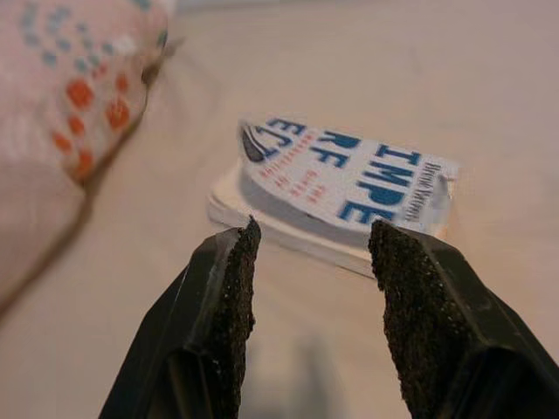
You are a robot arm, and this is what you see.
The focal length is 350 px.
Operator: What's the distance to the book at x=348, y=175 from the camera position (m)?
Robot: 0.316
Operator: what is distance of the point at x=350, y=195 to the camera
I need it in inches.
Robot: 11.5
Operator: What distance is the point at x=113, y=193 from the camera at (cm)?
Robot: 37.8
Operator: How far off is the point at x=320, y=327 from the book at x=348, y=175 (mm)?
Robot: 138
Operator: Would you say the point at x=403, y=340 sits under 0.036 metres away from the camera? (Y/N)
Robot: N
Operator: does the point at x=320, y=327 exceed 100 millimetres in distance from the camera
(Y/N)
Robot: Y
